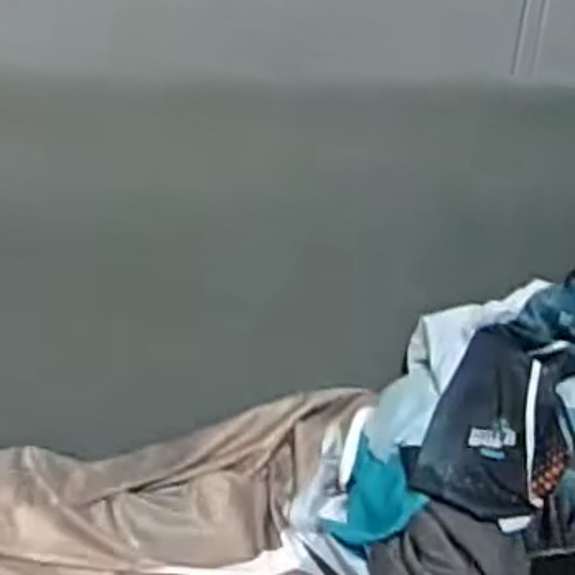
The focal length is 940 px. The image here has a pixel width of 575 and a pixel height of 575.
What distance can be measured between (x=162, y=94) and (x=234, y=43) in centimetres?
9.8

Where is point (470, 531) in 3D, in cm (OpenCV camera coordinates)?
(15.4, 20.6, 76.2)

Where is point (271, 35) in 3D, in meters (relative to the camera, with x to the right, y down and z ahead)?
(-0.013, -0.258, 1.025)

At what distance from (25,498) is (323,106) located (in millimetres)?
504

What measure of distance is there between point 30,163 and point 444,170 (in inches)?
17.60

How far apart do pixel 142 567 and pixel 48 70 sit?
0.528 m

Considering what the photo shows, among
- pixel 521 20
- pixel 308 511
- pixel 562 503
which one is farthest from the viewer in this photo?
pixel 521 20

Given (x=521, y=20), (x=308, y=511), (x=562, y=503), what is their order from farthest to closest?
(x=521, y=20) > (x=308, y=511) > (x=562, y=503)

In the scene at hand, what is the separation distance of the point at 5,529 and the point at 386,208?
515 mm

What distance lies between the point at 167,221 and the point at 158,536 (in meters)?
0.377

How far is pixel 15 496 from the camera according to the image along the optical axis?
0.900 metres

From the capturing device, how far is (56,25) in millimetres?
1033

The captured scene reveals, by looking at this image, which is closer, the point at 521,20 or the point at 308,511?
the point at 308,511

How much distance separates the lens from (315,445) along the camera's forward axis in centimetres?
91.5

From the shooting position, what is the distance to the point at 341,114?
1042 millimetres

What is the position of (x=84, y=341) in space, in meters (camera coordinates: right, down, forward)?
(-0.229, 0.066, 1.122)

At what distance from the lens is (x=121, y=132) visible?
1070mm

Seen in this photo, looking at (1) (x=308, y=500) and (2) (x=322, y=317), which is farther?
(2) (x=322, y=317)

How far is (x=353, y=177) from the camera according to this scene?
1059 millimetres

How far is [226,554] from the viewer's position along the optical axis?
2.793ft

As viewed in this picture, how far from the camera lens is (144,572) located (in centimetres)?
83.2

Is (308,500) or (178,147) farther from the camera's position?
(178,147)

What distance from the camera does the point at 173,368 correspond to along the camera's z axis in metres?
1.119
